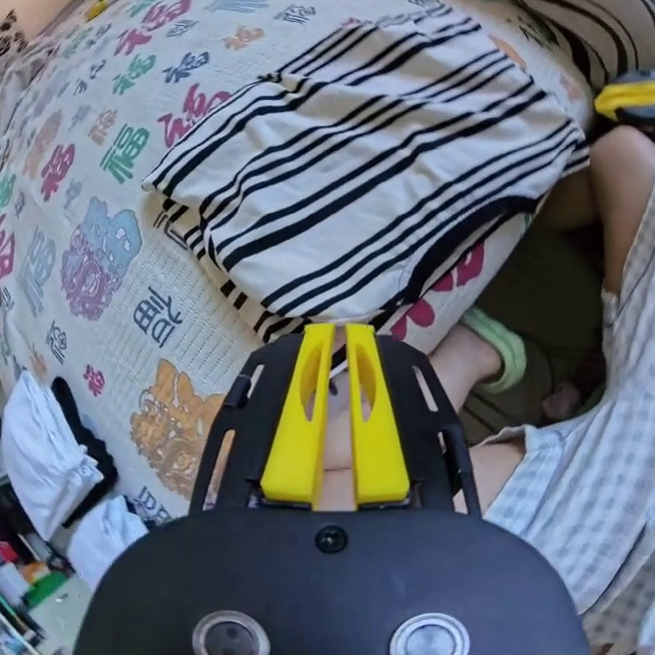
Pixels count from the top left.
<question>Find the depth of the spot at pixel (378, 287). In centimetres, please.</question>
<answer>33.7 centimetres or so.</answer>
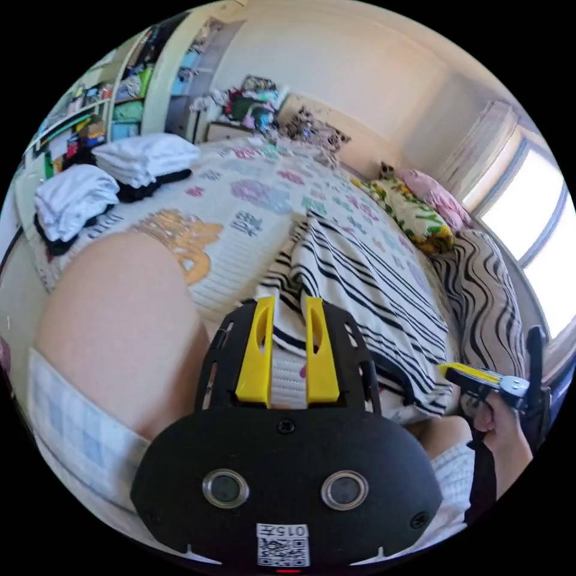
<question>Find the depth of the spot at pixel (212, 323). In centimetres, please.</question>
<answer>25.9 centimetres or so.</answer>
